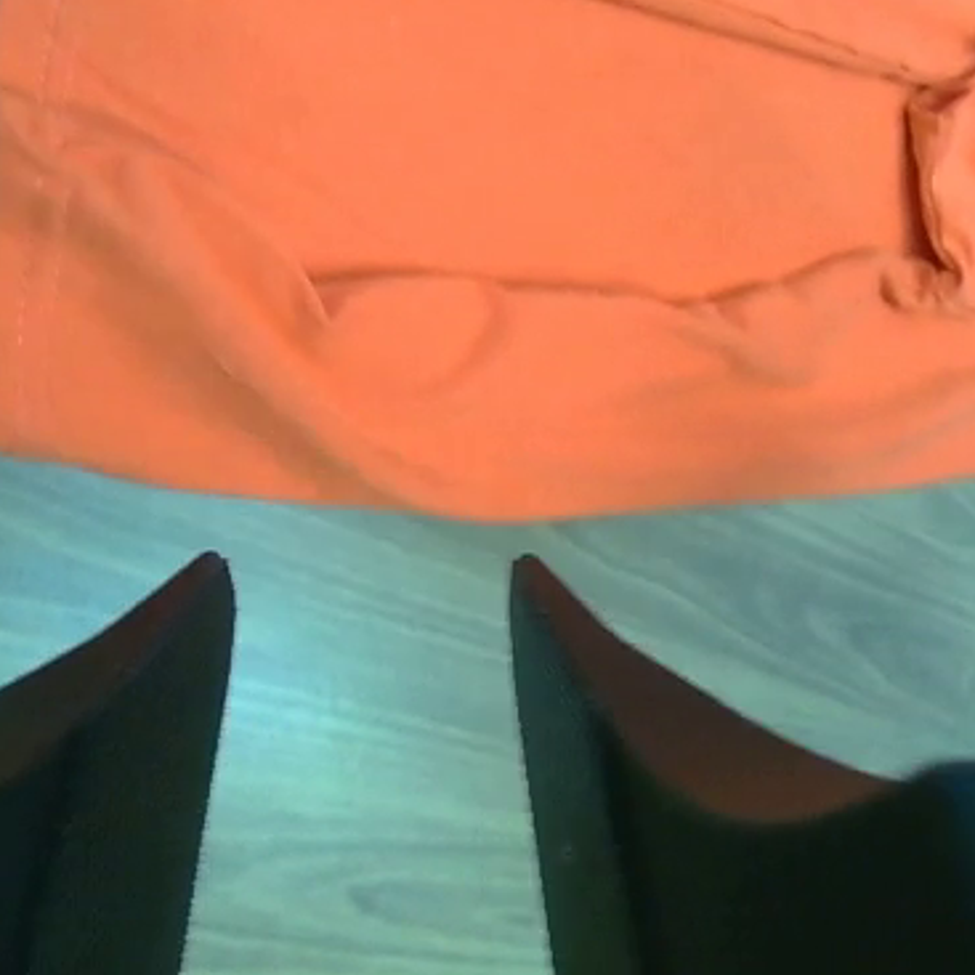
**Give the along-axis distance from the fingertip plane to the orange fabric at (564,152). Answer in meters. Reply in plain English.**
Only counting the approach direction, the orange fabric at (564,152) is forward of the fingertip plane by 0.173m.

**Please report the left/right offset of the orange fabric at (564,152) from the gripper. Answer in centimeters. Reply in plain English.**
To line the gripper up with the orange fabric at (564,152), it needs to move 5.1cm to the right.

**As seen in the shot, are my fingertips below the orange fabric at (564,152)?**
Yes.

